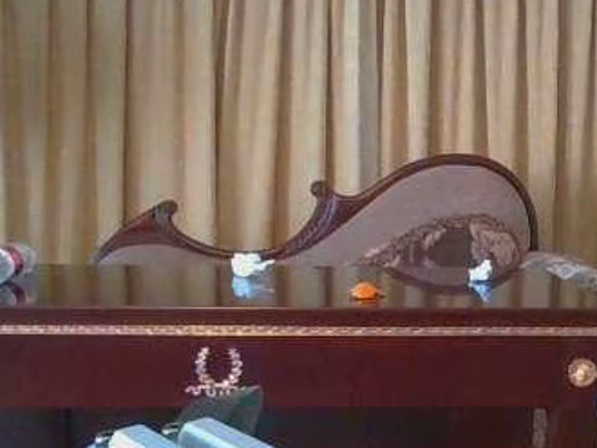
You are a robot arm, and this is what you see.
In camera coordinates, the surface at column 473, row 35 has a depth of 3.12 m.
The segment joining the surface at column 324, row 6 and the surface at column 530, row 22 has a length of 0.93 m.
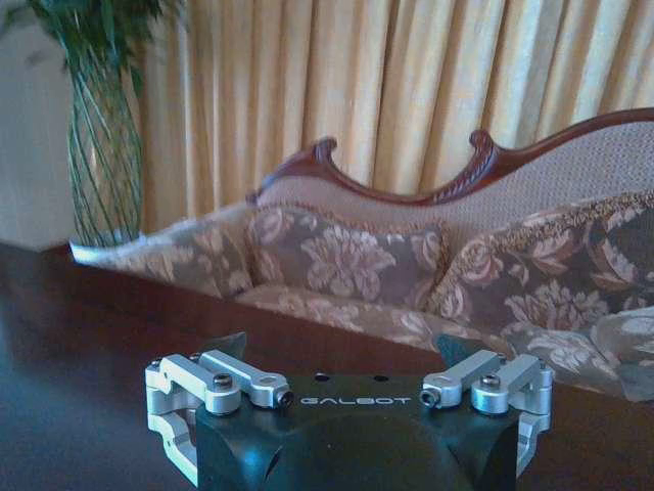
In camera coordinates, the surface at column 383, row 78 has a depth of 1.92 m.
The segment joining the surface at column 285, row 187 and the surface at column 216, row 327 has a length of 1.27 m.
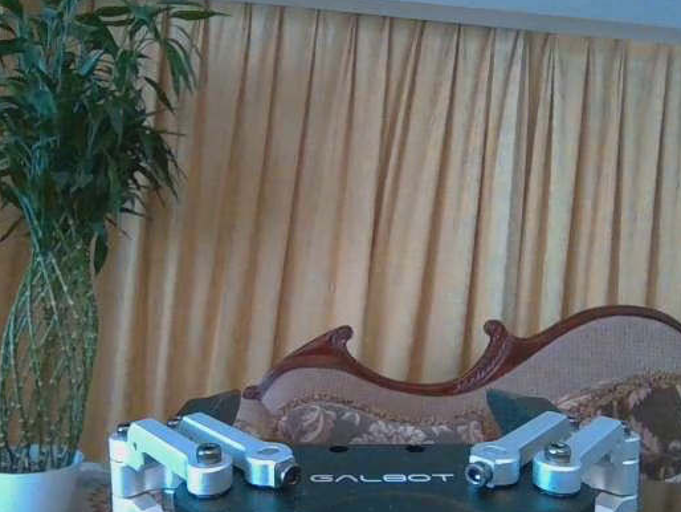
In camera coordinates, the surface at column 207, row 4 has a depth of 2.55 m.
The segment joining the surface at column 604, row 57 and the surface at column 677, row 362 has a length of 1.53 m.
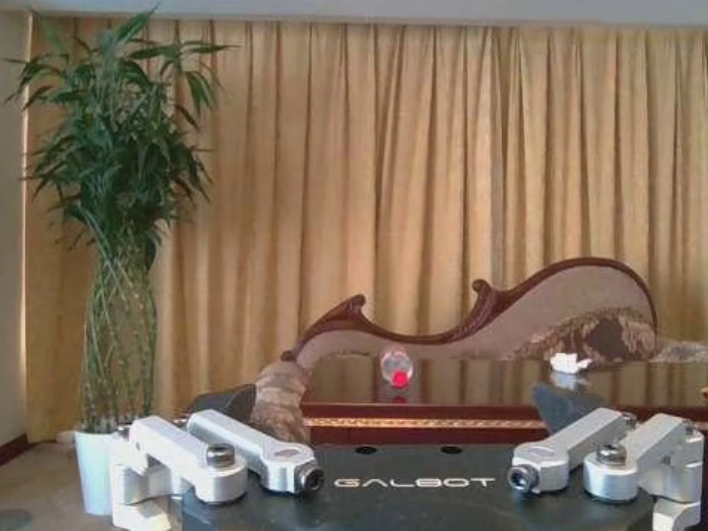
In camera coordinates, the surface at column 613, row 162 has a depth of 3.23 m.
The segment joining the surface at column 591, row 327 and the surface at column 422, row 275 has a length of 1.04 m.
